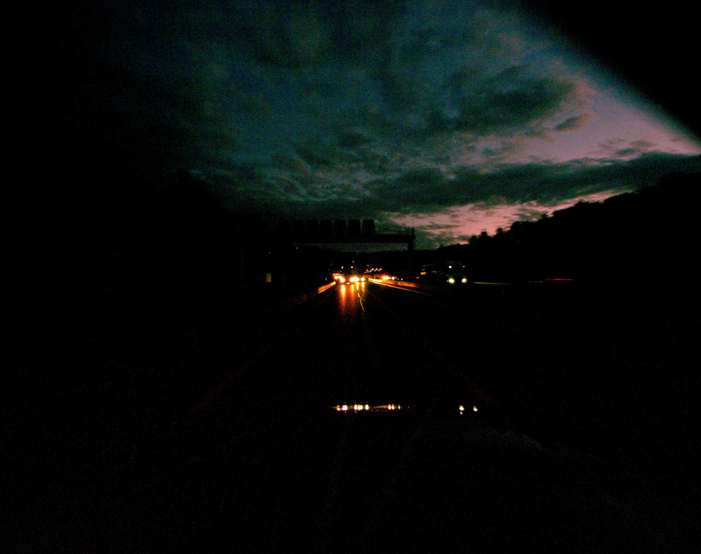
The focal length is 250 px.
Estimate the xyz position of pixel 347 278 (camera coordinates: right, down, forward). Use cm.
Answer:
(-76, -31, 4829)

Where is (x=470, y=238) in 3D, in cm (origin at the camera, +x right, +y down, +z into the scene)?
(3676, -1282, 7634)

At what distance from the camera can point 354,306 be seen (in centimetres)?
1308

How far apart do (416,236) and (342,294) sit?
1460 cm

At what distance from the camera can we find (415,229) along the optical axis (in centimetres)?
3080

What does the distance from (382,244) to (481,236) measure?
5127 cm

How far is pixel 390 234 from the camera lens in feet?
101

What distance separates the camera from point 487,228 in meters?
68.9

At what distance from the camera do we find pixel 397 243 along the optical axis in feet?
102

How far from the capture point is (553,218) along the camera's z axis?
4912 centimetres

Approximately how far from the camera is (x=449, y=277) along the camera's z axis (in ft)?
128

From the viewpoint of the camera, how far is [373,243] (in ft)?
103

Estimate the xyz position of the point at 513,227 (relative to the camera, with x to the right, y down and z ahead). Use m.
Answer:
(40.18, -12.92, 60.97)

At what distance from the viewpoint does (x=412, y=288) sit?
71.9 feet
